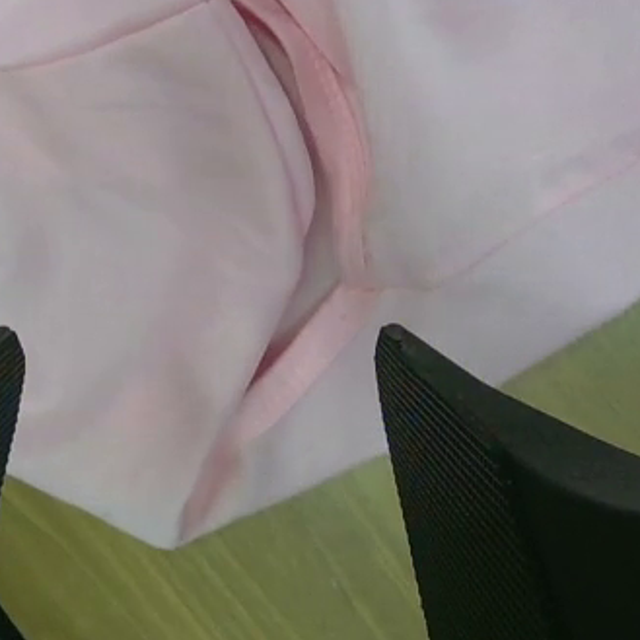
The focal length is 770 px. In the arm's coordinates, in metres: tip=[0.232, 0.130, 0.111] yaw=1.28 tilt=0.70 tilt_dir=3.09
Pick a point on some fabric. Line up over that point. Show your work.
Fabric: pixel (191, 78)
Spot straight below the gripper: (263, 253)
Offset right in the image ~ -0.019 m
Offset up in the image ~ 0.052 m
Image right, in the arm's axes = (cos(yaw), sin(yaw)) = (cos(1.28), sin(1.28)) = (0.287, 0.958)
Image up, in the arm's axes = (-sin(yaw), cos(yaw)) = (-0.958, 0.287)
Move = offset right * image right + offset up * image up = -0.019 * (0.287, 0.958) + 0.052 * (-0.958, 0.287) = (-0.055, -0.003) m
New position = tip + move = (0.232, 0.130) + (-0.055, -0.003) = (0.177, 0.127) m
Distance to move = sqrt((-0.055)**2 + (-0.003)**2) = 0.055 m
Lined up before the move (within 0.02 m)? 0.055 >= 0.02, so no
